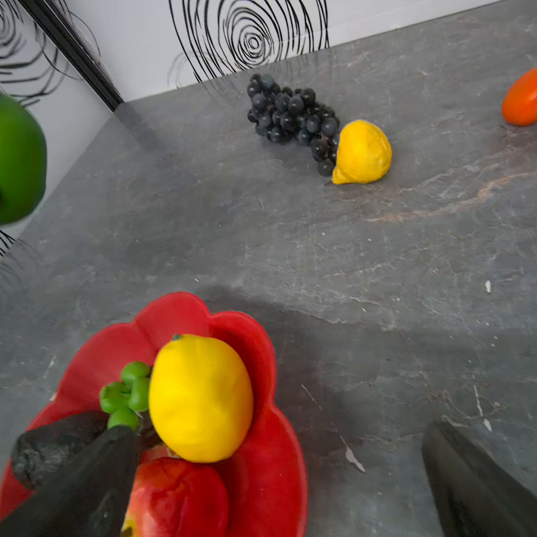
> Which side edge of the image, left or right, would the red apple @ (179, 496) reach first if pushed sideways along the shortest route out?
left
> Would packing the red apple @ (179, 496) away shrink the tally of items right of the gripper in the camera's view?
no
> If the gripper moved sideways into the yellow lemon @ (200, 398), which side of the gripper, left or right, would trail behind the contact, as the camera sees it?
right
